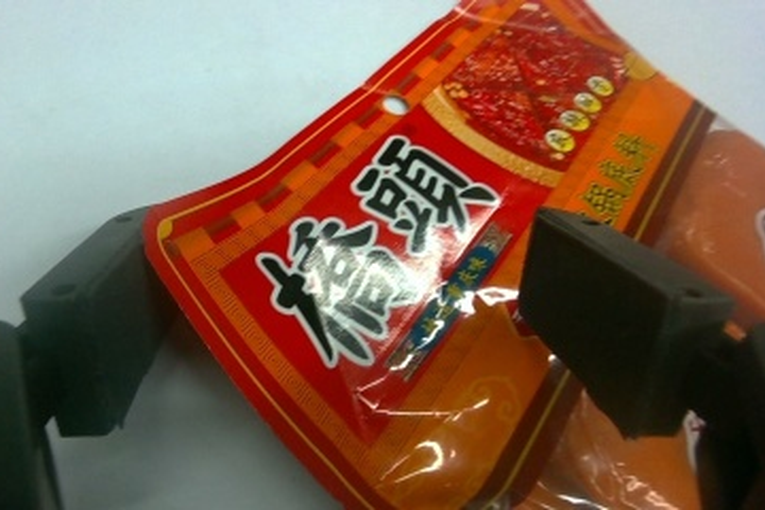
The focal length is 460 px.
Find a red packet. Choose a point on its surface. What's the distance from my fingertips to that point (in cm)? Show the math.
Where the fingertips would meet: at (340, 235), depth ~ 10.8 cm
Red packet: at (338, 260), depth ~ 10.7 cm
Ahead = object depth - fingertip depth = 10.7 - 10.8 = -0.1 cm
Right of the fingertips ~ 0.0 cm
Down from the fingertips ~ 0.6 cm
Total distance = sqrt(ahead**2 + right**2 + down**2) = sqrt((-0.1)**2 + 0.0**2 + 0.6**2) = 0.6 cm
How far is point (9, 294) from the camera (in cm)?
9.3
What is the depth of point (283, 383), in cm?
9.1
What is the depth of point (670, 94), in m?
0.15
